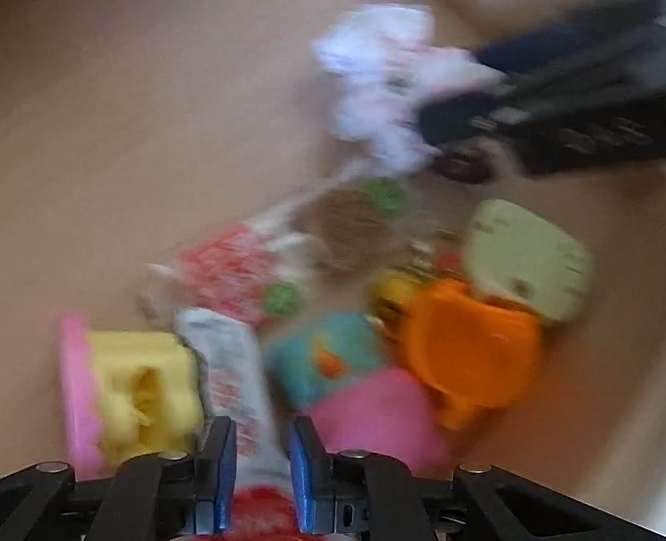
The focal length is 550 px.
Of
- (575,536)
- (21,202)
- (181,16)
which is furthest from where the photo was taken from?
(181,16)

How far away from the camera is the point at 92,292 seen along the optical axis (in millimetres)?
187

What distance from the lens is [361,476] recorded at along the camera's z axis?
0.10 m

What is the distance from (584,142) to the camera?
12.9 centimetres

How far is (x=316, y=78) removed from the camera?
0.809 feet

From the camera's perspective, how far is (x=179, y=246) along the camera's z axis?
0.20 m

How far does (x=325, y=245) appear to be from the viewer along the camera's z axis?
0.21 metres

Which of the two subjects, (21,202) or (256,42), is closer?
(21,202)

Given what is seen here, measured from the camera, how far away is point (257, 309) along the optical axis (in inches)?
7.83

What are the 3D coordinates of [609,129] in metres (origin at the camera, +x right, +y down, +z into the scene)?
(0.071, -0.036, 0.122)

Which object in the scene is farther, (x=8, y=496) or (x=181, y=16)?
(x=181, y=16)

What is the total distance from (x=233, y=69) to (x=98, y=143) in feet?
0.23

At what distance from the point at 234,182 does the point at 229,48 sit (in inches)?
2.86

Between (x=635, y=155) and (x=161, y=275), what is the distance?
16.1cm

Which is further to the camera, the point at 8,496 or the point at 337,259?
the point at 337,259

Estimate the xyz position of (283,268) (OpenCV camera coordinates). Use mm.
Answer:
(-19, -1, 206)

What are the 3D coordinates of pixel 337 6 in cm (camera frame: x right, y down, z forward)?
(0.6, -13.8, 26.4)

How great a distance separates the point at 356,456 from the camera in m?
0.10

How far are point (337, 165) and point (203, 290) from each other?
0.08 meters

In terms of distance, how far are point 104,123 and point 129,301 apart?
0.263ft

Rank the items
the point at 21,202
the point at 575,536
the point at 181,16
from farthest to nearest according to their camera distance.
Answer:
1. the point at 181,16
2. the point at 21,202
3. the point at 575,536

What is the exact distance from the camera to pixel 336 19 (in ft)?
0.86

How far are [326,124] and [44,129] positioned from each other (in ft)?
0.40
